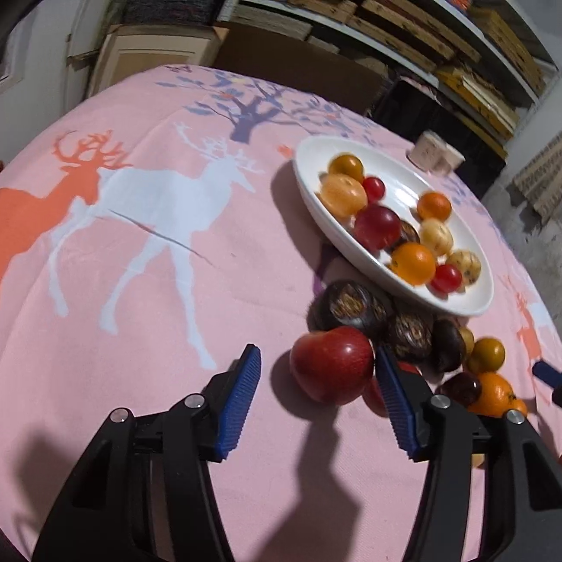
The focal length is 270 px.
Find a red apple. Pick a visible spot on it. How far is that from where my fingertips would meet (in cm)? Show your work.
Where the fingertips would meet: at (317, 354), depth ≈ 13.1 cm
Red apple: at (332, 365), depth ≈ 11.0 cm
Forward = object depth − fingertip depth = 11.0 − 13.1 = -2.1 cm
Right of the fingertips ≈ 0.7 cm
Down from the fingertips ≈ 0.0 cm
Straight-line distance = √(forward² + right² + down²) = √((-2.1)² + 0.7² + 0.0²) = 2.2 cm
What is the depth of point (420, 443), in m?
0.065
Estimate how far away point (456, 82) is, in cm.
100.0
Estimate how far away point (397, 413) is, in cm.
8.5
